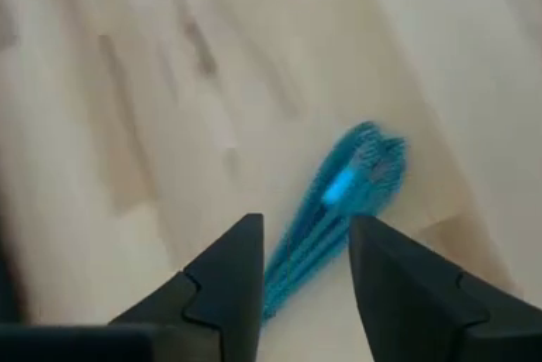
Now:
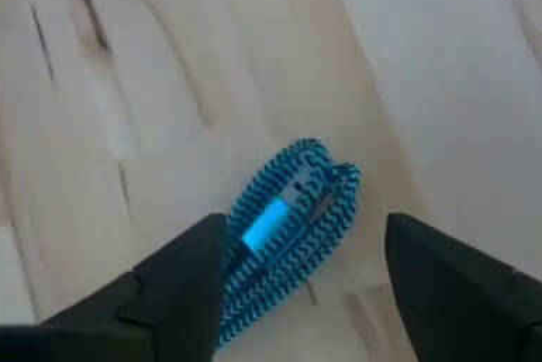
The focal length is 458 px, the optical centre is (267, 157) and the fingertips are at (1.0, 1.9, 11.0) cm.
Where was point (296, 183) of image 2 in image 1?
[359, 154]
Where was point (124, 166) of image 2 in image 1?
[233, 152]
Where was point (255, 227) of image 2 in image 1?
[331, 188]
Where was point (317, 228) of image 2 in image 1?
[379, 184]
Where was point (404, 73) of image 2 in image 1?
[439, 67]
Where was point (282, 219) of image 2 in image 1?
[350, 180]
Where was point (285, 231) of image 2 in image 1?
[354, 189]
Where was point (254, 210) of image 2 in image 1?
[330, 176]
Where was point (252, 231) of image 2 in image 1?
[329, 192]
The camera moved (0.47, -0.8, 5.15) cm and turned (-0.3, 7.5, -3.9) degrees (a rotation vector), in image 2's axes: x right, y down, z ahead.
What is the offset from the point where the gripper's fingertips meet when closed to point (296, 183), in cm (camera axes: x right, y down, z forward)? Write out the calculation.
In image 1: (359, 154)
Lens distortion: small
Corrected for the turn = (359, 154) rotated by (0.3, -7.5, 3.9) degrees = (298, 156)
Shift in y = 156 - 183 = -27 px
Pixels from centre = 156 - 157 = -1 px
Depth = (focal length * move down - pixels from centre * move ahead) / shift = (458 * (-0.8) - (-1) * 5.15) / (-27) = (-366.4 - (-5.15)) / (-27) = -361.25 / (-27) = 13.4 cm
Right of the camera = (x - centre x) * depth / focal length = (296 - 267) * 13.4 / 458 = 0.8 cm
Down from the camera = (y - centre y) * depth / focal length = (183 - 157) * 13.4 / 458 = 0.8 cm
From the fingertips = (right, down, depth) - fingertips = (0.8, 0.8, 13.4) - (1.0, 1.9, 11.0) = (-0.2, -1.1, 2.4) cm
If I closed now, would that point be between the fingertips? no
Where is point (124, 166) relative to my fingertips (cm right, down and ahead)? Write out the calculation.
In image 1: (233, 152)
Lens distortion: small
Corrected for the turn = (233, 152) rotated by (0.3, -7.5, 3.9) degrees = (172, 145)
Shift in x = 172 - 124 = 48 px
Pixels from centre = 172 - 267 = -95 px
Depth = (focal length * move right - pixels from centre * move ahead) / shift = (458 * 0.47 - (-95) * 5.15) / 48 = (215.26 - (-489.25)) / 48 = 704.51 / 48 = 14.7 cm
Right of the camera = (x - centre x) * depth / focal length = (124 - 267) * 14.7 / 458 = -4.6 cm
Down from the camera = (y - centre y) * depth / focal length = (166 - 157) * 14.7 / 458 = 0.3 cm
From the fingertips = (right, down, depth) - fingertips = (-4.6, 0.3, 14.7) - (1.0, 1.9, 11.0) = (-5.6, -1.6, 3.7) cm
If I closed now, would that point be between the fingertips? no
